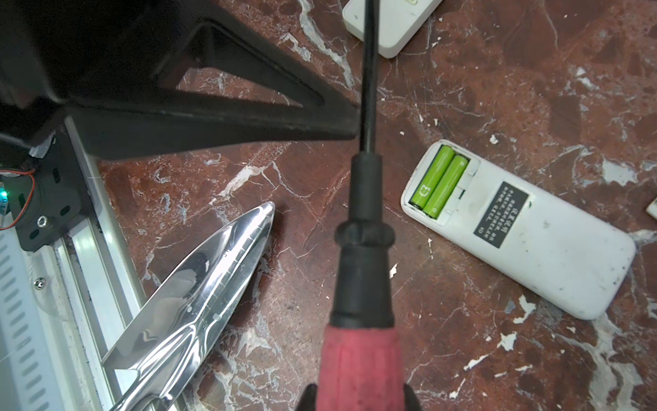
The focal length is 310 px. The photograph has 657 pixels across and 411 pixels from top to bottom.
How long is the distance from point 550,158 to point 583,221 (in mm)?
48

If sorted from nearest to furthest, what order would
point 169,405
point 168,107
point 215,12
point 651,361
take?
point 168,107, point 215,12, point 651,361, point 169,405

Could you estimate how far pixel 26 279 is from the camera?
0.297m

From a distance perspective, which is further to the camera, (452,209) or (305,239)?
(305,239)

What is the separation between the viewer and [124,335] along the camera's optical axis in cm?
23.6

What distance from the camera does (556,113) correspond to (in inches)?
8.13

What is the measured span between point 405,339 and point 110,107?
0.631ft

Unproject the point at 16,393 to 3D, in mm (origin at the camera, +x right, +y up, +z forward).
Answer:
(-257, -147, 274)

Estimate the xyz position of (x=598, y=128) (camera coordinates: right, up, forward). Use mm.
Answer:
(181, 48, 197)

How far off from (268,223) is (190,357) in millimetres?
104

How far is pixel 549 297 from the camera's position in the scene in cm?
17.4

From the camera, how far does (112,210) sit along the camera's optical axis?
294 millimetres

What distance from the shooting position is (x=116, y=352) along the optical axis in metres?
0.236

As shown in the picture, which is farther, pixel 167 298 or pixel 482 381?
pixel 167 298

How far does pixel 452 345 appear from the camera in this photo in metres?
0.195

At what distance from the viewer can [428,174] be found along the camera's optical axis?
0.208m

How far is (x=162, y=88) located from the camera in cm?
9.5

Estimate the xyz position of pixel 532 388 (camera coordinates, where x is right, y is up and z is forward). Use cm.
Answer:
(12.6, -10.5, 17.8)

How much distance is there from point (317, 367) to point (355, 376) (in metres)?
0.164

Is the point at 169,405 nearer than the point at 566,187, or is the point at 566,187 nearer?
the point at 566,187

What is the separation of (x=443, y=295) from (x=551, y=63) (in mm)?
173

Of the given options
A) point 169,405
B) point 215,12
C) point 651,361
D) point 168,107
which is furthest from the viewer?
point 169,405

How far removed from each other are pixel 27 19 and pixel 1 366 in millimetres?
348
